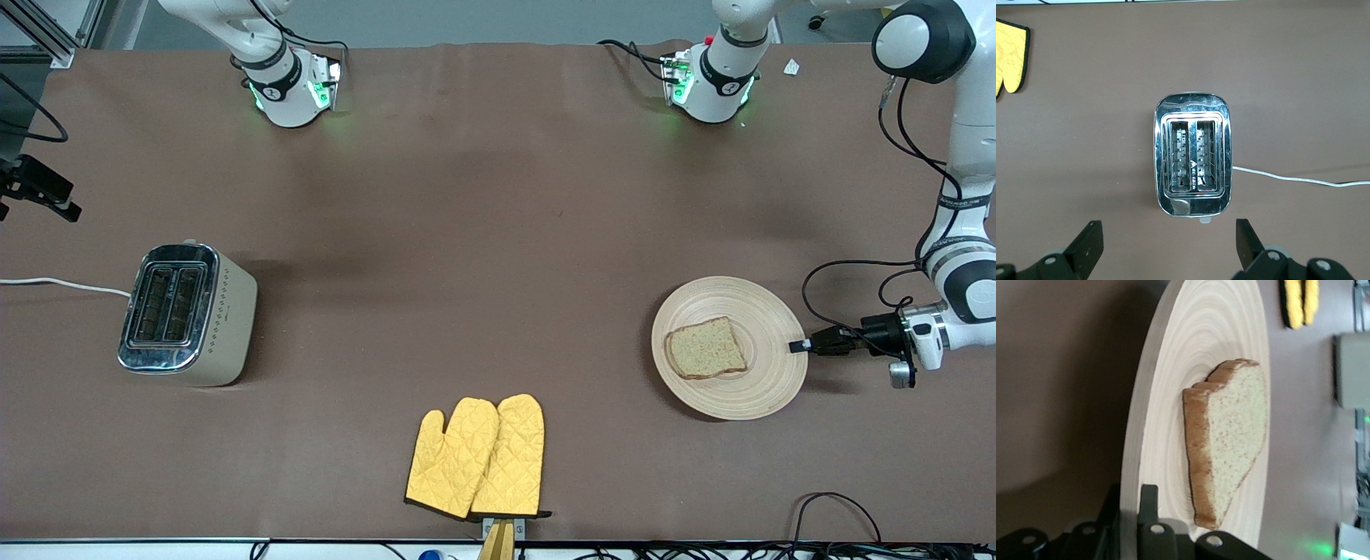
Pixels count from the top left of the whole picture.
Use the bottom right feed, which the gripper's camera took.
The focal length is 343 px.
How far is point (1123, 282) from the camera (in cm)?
24.5
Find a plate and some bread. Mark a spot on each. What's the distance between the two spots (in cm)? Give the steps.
Plate: at (1212, 306), depth ≈ 24.1 cm
Bread: at (1231, 434), depth ≈ 25.7 cm
Gap across the image ≈ 9.5 cm
Depth gap = 25.7 − 24.1 = 1.6 cm
Straight-line distance = √(gap across the image² + depth gap²) = √(9.5² + 1.6²) = 9.6 cm
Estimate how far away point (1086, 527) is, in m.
0.119
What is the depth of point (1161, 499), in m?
0.202
